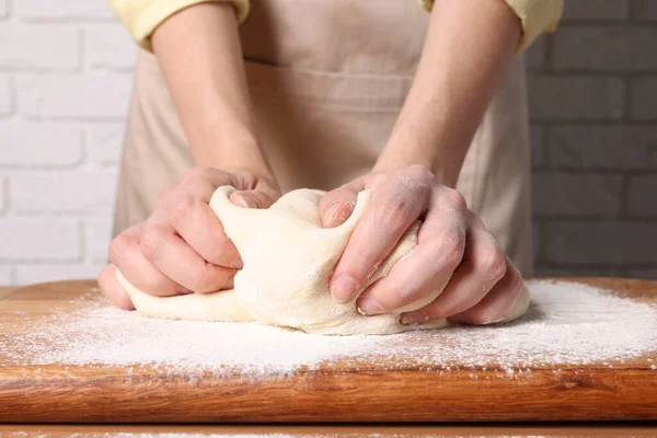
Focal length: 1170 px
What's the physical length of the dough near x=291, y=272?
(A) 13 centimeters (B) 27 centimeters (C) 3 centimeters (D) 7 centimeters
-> (B) 27 centimeters
